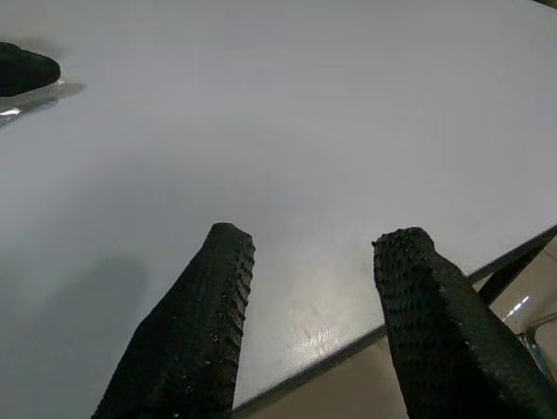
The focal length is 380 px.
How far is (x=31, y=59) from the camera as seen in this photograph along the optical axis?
0.666 ft

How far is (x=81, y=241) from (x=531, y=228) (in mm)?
183

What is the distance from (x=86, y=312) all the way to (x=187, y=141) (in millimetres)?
93

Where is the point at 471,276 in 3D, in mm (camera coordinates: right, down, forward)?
(75, 26, 147)

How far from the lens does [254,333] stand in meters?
0.124

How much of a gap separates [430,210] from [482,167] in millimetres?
48

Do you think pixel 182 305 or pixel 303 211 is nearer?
pixel 182 305

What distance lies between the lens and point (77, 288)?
12.9 centimetres

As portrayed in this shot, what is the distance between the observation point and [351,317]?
130 millimetres

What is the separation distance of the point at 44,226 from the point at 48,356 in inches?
2.11

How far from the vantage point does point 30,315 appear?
12.1cm

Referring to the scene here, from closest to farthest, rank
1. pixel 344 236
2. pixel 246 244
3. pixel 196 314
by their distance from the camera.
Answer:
pixel 196 314, pixel 246 244, pixel 344 236

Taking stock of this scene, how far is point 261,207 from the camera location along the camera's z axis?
6.36 inches

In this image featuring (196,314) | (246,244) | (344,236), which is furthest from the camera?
(344,236)

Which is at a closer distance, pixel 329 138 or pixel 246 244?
pixel 246 244

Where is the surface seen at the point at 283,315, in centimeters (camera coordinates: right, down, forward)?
(0.2, 3.5, 12.9)

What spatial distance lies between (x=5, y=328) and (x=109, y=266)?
0.110 feet

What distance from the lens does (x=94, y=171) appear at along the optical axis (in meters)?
0.168

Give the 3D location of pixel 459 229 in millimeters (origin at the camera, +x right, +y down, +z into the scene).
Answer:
(76, 8, 161)

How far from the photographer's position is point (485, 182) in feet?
0.601

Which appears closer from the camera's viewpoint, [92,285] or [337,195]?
[92,285]

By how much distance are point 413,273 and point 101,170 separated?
142 mm

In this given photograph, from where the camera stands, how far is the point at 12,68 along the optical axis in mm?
197
